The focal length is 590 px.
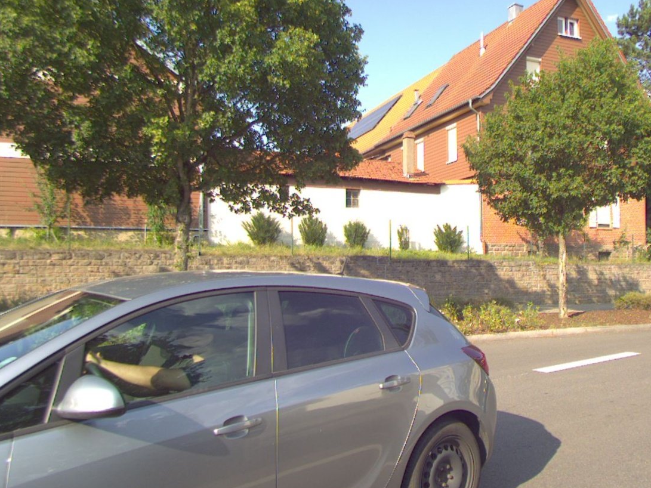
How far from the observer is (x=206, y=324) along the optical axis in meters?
3.00

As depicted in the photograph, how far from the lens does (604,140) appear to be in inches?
539

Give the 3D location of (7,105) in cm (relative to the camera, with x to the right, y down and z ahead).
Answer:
(-482, -202, 952)

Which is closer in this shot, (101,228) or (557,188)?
(557,188)

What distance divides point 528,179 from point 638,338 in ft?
16.8

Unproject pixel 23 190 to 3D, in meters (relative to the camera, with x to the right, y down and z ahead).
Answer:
(-9.69, -1.65, 20.03)

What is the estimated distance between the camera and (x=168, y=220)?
21456mm

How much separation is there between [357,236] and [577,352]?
13.7 m

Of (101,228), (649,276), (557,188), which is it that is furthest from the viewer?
(649,276)

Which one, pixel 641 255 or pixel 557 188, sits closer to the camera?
pixel 557 188

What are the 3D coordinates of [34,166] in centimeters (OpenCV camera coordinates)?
(-494, -128, 1063)

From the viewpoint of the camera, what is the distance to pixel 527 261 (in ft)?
74.0

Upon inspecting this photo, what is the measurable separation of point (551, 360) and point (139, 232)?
51.8 ft

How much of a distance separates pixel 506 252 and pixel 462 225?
92.5 inches

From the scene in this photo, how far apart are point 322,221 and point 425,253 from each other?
4.12 metres

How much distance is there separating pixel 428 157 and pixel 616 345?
20.0 metres

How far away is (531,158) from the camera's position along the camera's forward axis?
14.3 metres

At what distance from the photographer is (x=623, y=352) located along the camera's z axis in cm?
990

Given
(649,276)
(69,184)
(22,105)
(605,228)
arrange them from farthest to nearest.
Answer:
(605,228) → (649,276) → (69,184) → (22,105)

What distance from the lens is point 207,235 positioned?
22047mm

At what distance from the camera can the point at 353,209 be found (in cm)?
2408

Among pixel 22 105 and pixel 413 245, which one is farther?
pixel 413 245

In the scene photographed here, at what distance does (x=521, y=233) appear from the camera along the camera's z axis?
26.2 m
